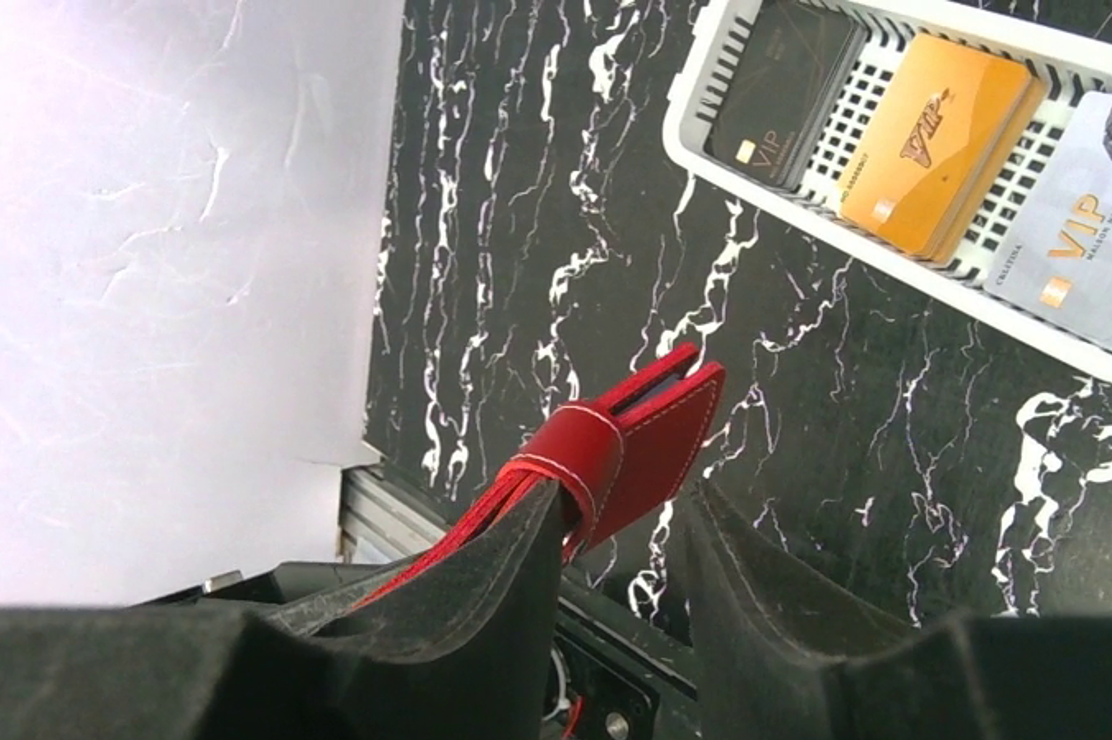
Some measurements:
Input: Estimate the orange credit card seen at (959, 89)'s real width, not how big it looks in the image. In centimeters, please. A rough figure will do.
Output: roughly 6 centimeters
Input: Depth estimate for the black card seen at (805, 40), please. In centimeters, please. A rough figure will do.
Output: roughly 36 centimeters
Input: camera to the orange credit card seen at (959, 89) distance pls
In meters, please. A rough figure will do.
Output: roughly 0.31 meters
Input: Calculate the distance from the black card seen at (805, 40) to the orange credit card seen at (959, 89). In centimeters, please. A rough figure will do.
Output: roughly 9 centimeters
